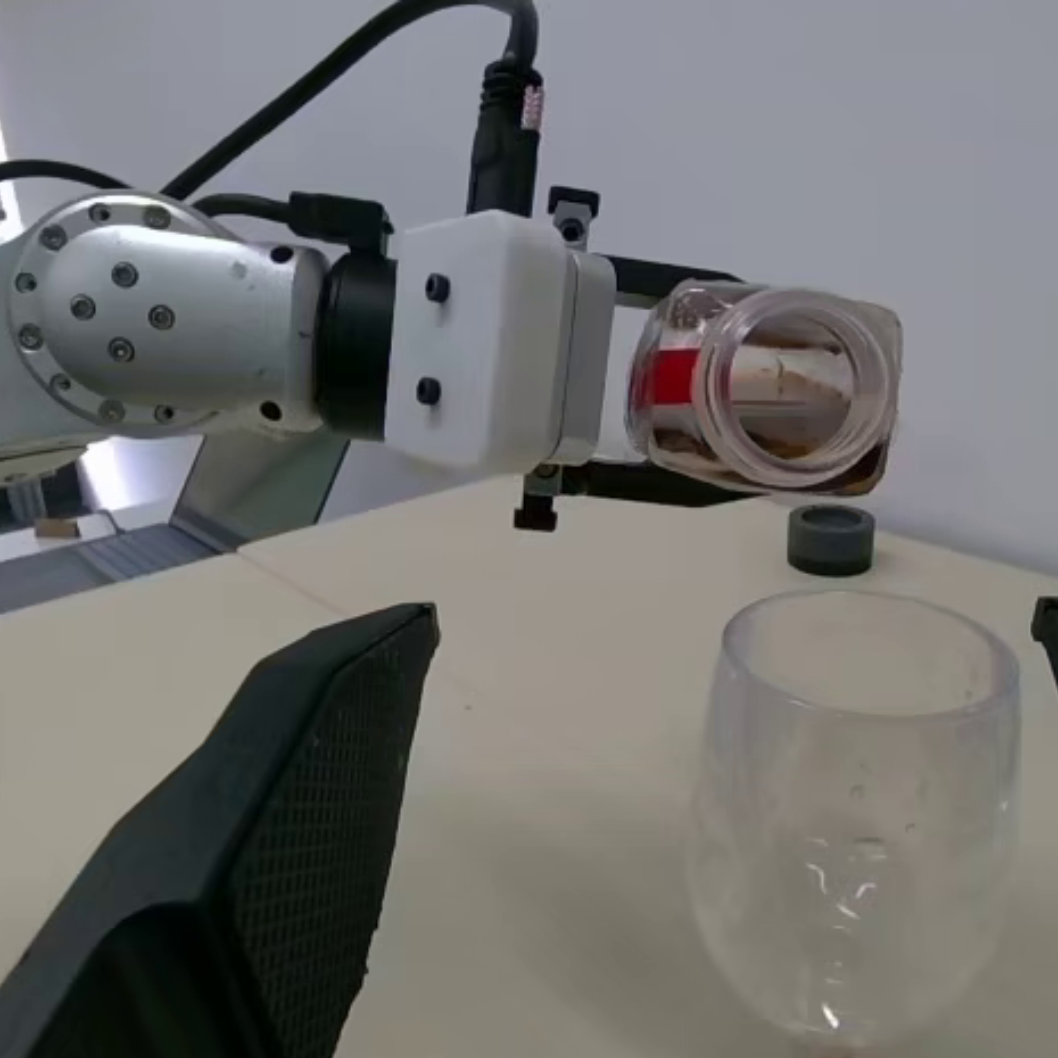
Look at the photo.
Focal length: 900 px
Q1. How far should the jaws open to grab the drink located at [781, 437]? [meters] A rough figure will do. Number only.
A1. 0.05

Q2. Please check if the bottle located at [763, 392]'s width goes beyond 0.023 m.
A2. Yep

Q3. Not the pixel distance, the real one: how far is the bottle located at [763, 392] from the drink located at [781, 437]? [meters] A rough figure will do. Number only.
A3. 0.01

Q4. How far from the camera would you say the drink located at [781, 437] is? [meters] A rough figure will do. Number only.
A4. 0.18

